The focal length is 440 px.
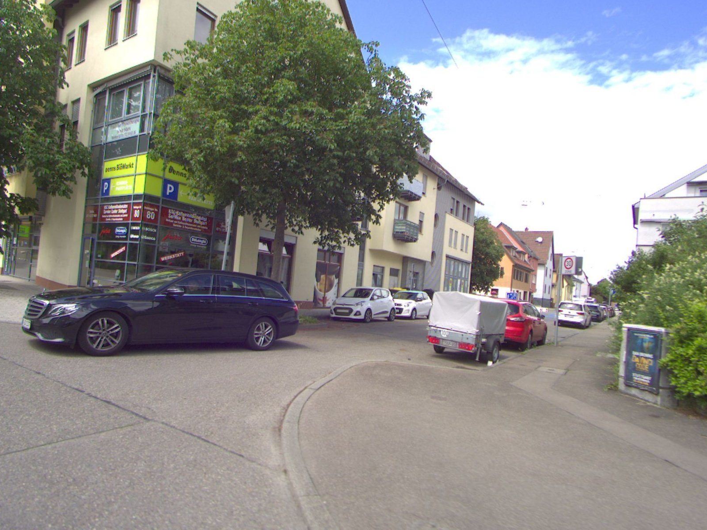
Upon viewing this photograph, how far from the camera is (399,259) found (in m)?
32.1

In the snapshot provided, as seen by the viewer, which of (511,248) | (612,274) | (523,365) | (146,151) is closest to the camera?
(523,365)

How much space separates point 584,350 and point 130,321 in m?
13.2

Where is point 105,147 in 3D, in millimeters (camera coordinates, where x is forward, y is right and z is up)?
(15635, -9008, 4110)

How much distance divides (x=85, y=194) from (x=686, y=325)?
1819cm

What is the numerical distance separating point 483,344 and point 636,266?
5.77 meters

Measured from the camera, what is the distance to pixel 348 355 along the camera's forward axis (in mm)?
9330

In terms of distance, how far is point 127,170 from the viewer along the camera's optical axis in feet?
48.1

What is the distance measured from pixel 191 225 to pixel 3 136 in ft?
20.3

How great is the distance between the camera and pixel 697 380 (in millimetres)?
6189

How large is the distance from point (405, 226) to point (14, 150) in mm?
20577

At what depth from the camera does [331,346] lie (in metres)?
10.3

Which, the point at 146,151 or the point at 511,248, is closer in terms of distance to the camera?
the point at 146,151

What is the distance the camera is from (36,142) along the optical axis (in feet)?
43.6

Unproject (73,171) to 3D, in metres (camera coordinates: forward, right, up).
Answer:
(14.42, -9.44, 3.04)

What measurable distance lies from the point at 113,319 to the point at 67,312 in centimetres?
61

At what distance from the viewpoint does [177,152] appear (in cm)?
1072

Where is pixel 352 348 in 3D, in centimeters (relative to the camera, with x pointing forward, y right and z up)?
(1035, -3, -192)

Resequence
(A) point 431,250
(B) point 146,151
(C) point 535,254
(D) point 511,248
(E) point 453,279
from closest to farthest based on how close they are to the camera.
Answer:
(B) point 146,151 < (A) point 431,250 < (E) point 453,279 < (D) point 511,248 < (C) point 535,254

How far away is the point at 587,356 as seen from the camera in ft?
40.8

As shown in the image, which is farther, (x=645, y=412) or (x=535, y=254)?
(x=535, y=254)

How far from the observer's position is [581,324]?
2758 cm
